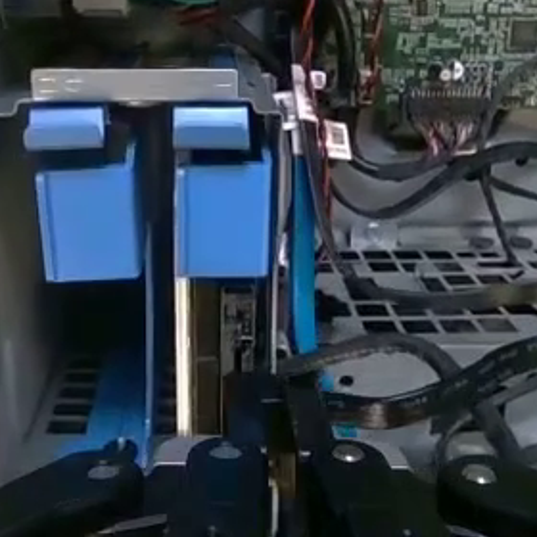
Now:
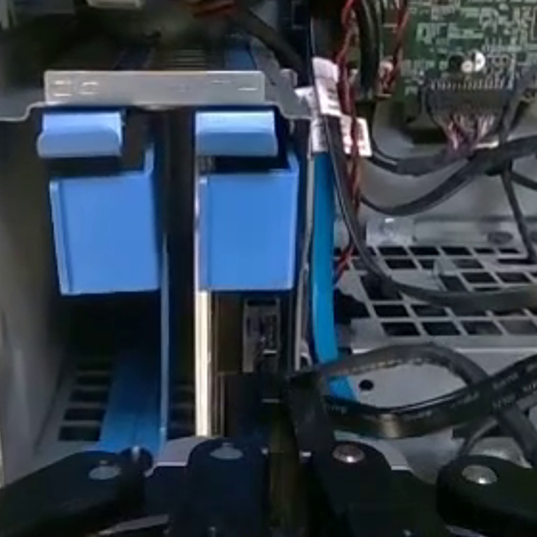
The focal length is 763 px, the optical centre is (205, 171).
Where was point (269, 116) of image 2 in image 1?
[243, 111]
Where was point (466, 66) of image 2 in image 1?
[445, 74]
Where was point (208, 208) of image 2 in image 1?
[185, 198]
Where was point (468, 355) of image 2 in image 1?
[444, 349]
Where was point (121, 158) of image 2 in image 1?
[103, 150]
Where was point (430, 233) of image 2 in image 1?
[413, 238]
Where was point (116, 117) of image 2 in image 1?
[98, 113]
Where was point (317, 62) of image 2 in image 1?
[295, 68]
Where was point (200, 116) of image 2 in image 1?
[178, 111]
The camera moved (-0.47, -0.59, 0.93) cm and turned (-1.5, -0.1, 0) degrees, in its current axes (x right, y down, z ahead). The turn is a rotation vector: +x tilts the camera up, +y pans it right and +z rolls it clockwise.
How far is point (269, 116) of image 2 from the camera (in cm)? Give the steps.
In image 1: (243, 111)
Lens distortion: small
Without the rotation = (243, 111) rotated by (1.5, 0.1, 0) degrees = (244, 91)
Shift in x = 244 - 269 = -25 px
Pixels from centre = 244 - 205 = 39 px
Depth = (focal length * move right - pixels from centre * move ahead) / shift = (763 * (-0.47) - 39 * 0.93) / (-25) = (-358.61 - 36.27) / (-25) = -394.88 / (-25) = 15.8 cm
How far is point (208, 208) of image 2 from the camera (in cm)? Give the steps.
In image 1: (185, 198)
Lens distortion: small
Without the rotation = (185, 198) rotated by (1.5, 0.1, 0) degrees = (186, 178)
Shift in y = 178 - 208 = -30 px
Pixels from centre = 178 - 171 = 7 px
Depth = (focal length * move down - pixels from centre * move ahead) / shift = (763 * (-0.59) - 7 * 0.93) / (-30) = (-450.17 - 6.51) / (-30) = -456.68 / (-30) = 15.2 cm
